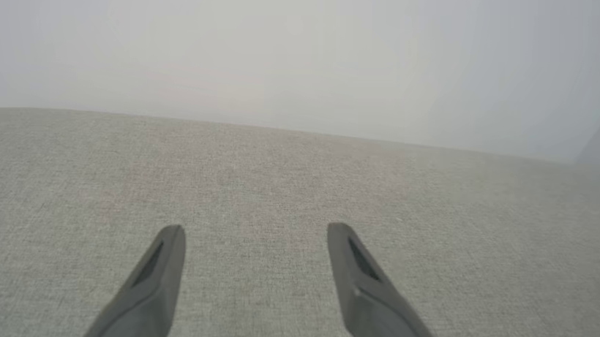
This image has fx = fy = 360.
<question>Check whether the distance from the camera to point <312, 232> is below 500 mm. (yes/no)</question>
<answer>yes</answer>
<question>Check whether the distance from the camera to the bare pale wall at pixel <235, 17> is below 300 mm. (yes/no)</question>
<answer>no</answer>
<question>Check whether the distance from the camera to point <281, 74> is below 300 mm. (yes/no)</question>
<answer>no</answer>
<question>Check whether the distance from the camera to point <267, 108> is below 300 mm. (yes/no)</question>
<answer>no</answer>
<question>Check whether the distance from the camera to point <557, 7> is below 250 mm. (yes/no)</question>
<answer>no</answer>
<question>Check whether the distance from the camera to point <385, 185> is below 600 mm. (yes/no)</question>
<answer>yes</answer>
